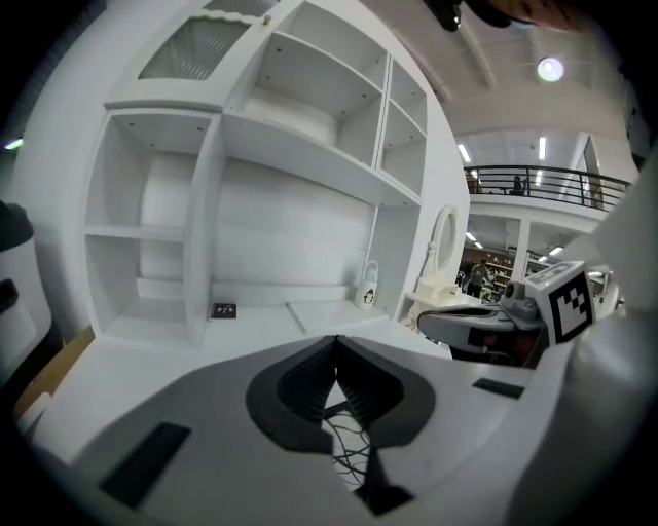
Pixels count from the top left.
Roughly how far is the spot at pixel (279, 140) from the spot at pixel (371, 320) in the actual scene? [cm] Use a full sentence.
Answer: The distance from the spot at pixel (279, 140) to the spot at pixel (371, 320) is 66.4 cm.
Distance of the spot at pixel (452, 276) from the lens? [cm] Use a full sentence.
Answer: The depth of the spot at pixel (452, 276) is 168.7 cm.
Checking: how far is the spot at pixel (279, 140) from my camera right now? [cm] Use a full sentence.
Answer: From the viewpoint of this photo, the spot at pixel (279, 140) is 30.0 cm away.
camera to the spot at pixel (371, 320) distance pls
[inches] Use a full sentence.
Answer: Relative to the camera, the spot at pixel (371, 320) sits at a depth of 23.4 in.
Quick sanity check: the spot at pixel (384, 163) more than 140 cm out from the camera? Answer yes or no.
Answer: no
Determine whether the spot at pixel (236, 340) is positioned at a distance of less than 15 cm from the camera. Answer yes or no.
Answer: no
